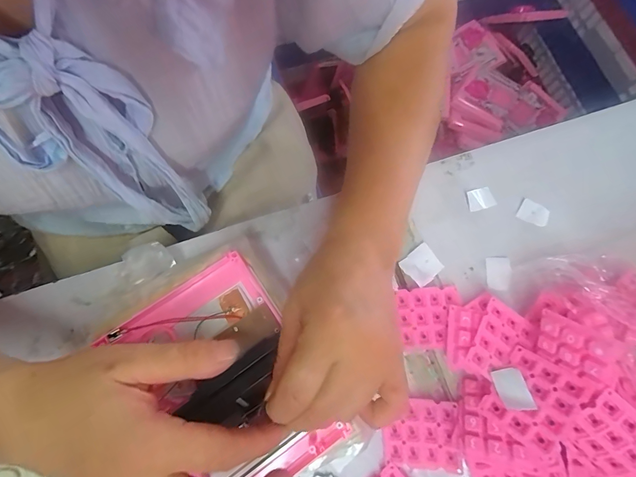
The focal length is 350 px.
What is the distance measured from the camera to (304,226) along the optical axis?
1.112 feet

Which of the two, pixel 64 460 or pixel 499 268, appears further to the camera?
pixel 499 268

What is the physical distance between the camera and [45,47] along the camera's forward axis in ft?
0.52

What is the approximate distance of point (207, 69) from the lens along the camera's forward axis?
21.6 centimetres

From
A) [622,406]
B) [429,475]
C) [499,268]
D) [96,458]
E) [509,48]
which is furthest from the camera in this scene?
[509,48]

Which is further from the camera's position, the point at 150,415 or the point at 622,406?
the point at 622,406

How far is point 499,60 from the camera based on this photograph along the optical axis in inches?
34.37

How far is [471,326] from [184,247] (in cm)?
25.8

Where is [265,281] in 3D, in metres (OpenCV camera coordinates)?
(-0.043, 0.035, 0.285)

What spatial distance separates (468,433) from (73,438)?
25.4cm

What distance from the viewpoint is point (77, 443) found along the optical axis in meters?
0.17

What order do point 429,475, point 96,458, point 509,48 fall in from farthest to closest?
1. point 509,48
2. point 429,475
3. point 96,458

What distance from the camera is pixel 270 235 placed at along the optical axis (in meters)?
0.33

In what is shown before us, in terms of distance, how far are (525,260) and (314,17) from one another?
26.7 cm

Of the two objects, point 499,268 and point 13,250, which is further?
point 13,250

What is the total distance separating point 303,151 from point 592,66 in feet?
2.87

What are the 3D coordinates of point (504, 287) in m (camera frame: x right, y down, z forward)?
(0.168, 0.043, 0.323)

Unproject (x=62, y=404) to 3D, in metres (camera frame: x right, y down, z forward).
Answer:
(-0.128, 0.082, 0.173)

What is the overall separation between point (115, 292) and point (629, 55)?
110.0 cm

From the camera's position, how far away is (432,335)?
300mm

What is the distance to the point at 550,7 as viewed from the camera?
2.980ft

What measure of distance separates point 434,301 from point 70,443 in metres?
0.26

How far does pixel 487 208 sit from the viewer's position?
0.34 m
